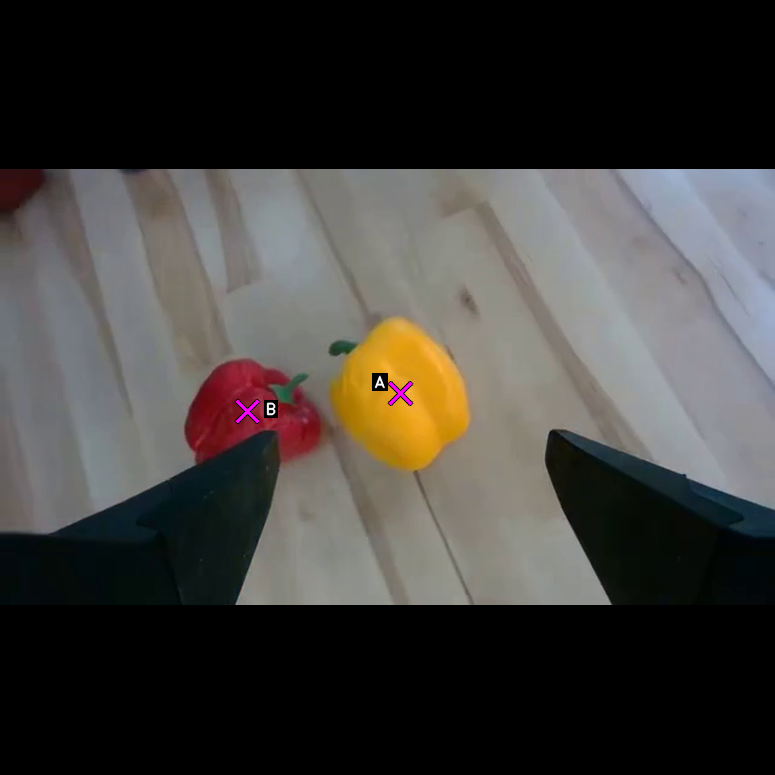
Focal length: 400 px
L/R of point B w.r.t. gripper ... Left.
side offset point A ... Left by 0.3 centimeters.
